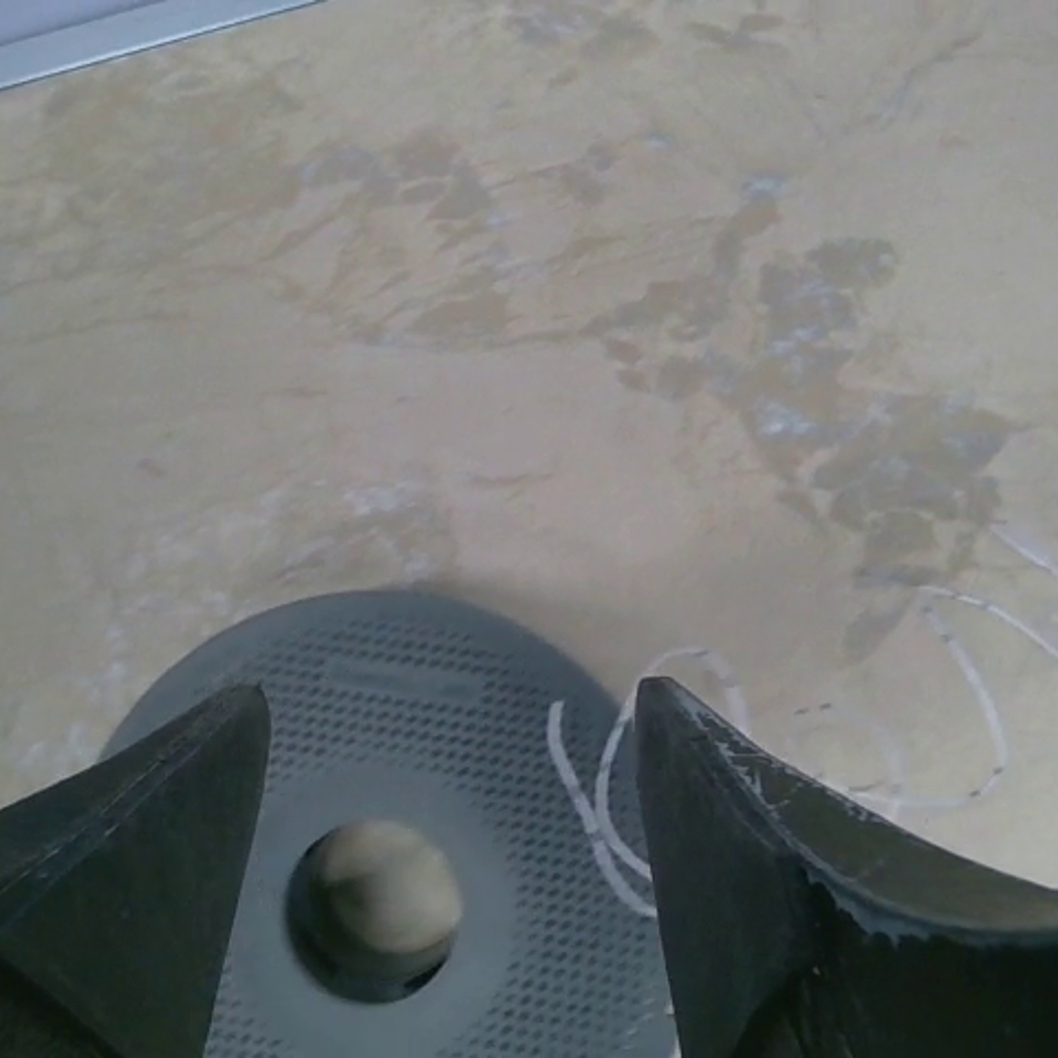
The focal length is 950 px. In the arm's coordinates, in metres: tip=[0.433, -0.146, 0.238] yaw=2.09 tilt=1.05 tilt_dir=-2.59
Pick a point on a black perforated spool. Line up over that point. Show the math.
Black perforated spool: at (413, 684)
Going straight down, the gripper lands at: (498, 722)
Offset right in the image ≈ -0.028 m
Offset up in the image ≈ 0.012 m
Image right, in the arm's axes = (cos(yaw), sin(yaw)) = (cos(2.09), sin(2.09)) = (-0.496, 0.868)
Image up, in the arm's axes = (-sin(yaw), cos(yaw)) = (-0.868, -0.496)
Move = offset right * image right + offset up * image up = -0.028 * (-0.496, 0.868) + 0.012 * (-0.868, -0.496) = (0.003, -0.030) m
Target = tip + move = (0.433, -0.146) + (0.003, -0.030) = (0.436, -0.176) m
Distance to move = sqrt(0.003^2 + (-0.030)^2) = 0.030 m
Lined up before moving (within 0.02 m)? 0.030 >= 0.02, so no
